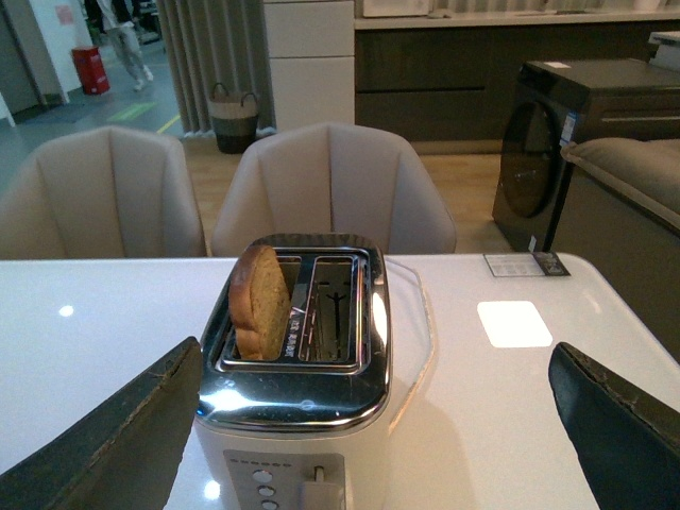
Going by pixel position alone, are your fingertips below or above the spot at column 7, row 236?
below

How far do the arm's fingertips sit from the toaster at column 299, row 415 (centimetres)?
19.2 cm

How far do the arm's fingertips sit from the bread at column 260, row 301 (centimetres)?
25.5 cm

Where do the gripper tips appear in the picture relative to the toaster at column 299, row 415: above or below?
above

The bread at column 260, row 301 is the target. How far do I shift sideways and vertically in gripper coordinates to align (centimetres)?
7.3 cm left; 13.2 cm down

